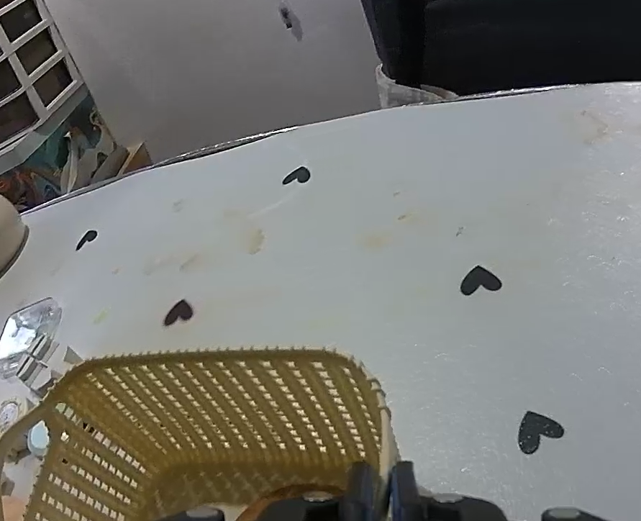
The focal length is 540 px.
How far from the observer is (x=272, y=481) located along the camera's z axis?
0.284 meters

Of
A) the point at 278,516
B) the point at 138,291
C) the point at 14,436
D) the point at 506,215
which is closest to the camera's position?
the point at 278,516

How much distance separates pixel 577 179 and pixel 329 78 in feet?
2.838

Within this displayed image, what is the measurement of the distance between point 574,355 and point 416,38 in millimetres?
495

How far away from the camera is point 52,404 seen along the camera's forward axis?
0.861 feet

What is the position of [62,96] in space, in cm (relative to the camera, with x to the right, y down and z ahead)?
(-62.0, -40.8, 114.2)

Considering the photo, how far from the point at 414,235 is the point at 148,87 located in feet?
3.482

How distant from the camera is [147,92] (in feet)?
4.094

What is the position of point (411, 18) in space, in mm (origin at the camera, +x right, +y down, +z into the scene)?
(104, -309, 622)

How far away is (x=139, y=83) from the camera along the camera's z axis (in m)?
1.229

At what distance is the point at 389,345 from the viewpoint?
33.3cm

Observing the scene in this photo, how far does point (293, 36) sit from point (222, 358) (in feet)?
3.356

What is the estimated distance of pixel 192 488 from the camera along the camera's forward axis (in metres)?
0.298

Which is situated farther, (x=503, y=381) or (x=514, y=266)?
(x=514, y=266)

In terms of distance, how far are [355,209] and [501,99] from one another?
20.1 centimetres

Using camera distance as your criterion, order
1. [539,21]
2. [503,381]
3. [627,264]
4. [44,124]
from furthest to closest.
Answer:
[44,124]
[539,21]
[627,264]
[503,381]

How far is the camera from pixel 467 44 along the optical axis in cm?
62.7

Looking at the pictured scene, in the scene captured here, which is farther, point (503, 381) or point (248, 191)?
point (248, 191)

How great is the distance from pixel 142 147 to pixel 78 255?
0.866 metres

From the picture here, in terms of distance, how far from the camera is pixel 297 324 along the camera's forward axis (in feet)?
1.225

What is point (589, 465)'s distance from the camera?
23.3cm

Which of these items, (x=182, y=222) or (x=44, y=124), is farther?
(x=44, y=124)

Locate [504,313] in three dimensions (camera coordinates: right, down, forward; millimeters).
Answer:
(115, 32, 321)
